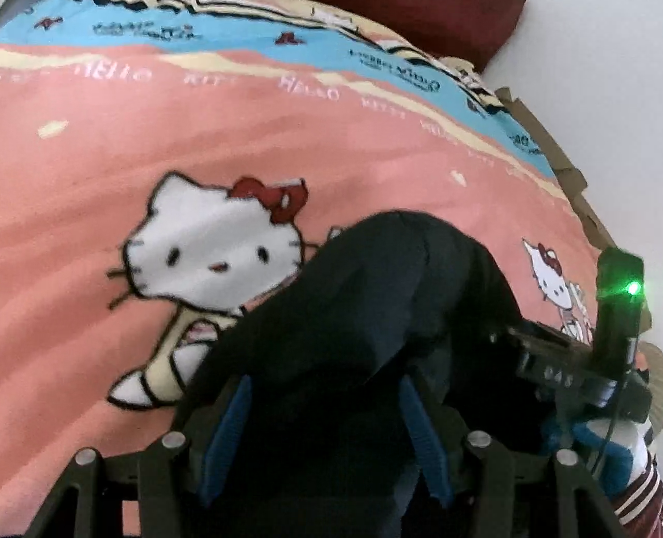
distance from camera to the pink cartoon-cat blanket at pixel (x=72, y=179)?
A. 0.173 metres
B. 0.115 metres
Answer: A
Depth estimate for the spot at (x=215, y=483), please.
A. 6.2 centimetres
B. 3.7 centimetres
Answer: A
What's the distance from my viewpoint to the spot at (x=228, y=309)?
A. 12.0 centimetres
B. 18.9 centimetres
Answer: B
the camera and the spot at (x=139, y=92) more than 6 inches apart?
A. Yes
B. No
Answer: A
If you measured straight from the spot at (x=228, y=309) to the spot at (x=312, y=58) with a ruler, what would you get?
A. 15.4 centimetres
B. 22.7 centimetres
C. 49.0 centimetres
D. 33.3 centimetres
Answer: C
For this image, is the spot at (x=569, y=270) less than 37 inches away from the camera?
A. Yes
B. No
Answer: A
